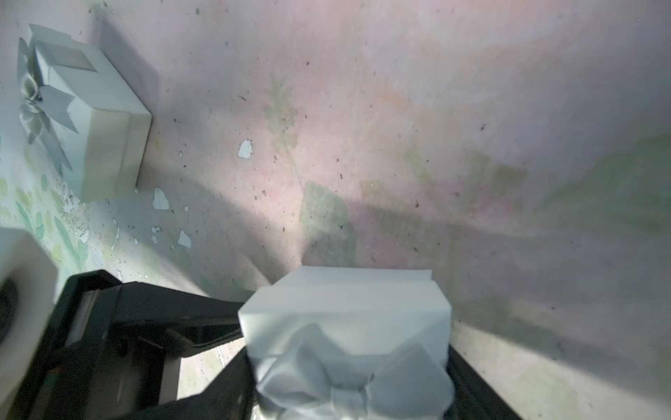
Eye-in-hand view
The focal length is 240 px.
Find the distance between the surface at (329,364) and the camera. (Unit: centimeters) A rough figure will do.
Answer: 8
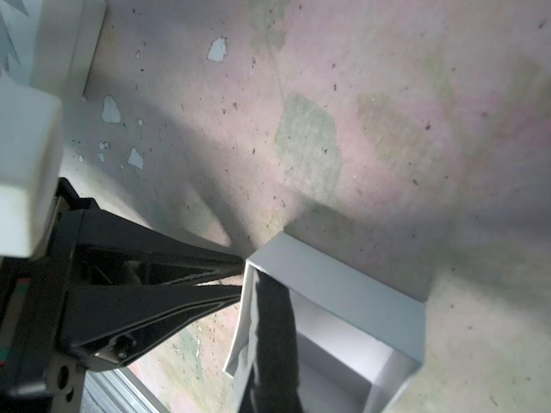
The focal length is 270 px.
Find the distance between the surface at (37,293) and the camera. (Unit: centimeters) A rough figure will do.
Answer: 10
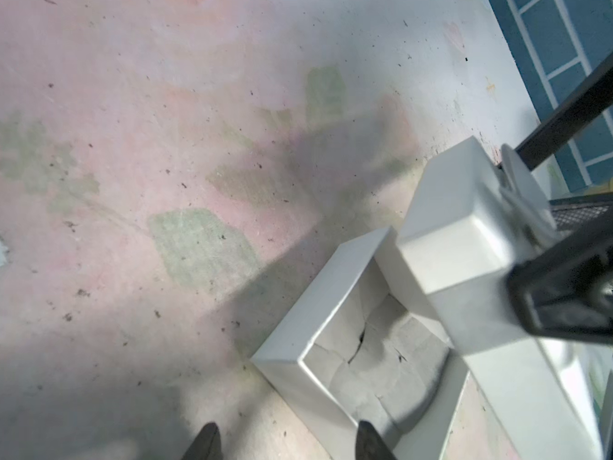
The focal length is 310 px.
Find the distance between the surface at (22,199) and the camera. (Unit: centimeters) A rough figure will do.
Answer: 9
